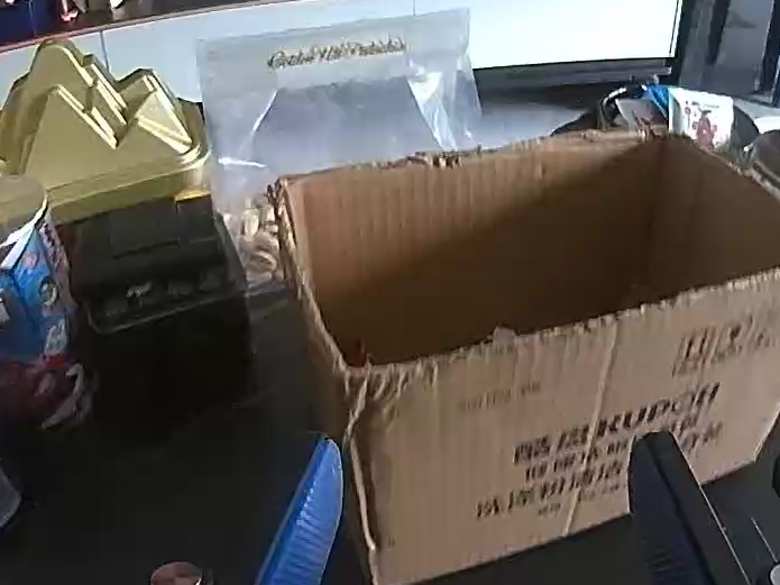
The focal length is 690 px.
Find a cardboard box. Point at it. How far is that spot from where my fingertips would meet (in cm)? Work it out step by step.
Where the fingertips would meet: at (482, 452), depth ≈ 13.1 cm
Cardboard box: at (514, 312), depth ≈ 42.7 cm
Ahead = object depth - fingertip depth = 42.7 - 13.1 = 29.6 cm
Right of the fingertips ≈ 1.9 cm
Down from the fingertips ≈ -1.0 cm
Total distance = √(ahead² + right² + down²) = √(29.6² + 1.9² + (-1.0)²) = 29.7 cm
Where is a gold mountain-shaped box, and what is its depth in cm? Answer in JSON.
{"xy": [109, 145], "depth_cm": 41.3}
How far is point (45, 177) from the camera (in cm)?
39.7
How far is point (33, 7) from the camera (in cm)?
107.3
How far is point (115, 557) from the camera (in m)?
0.307
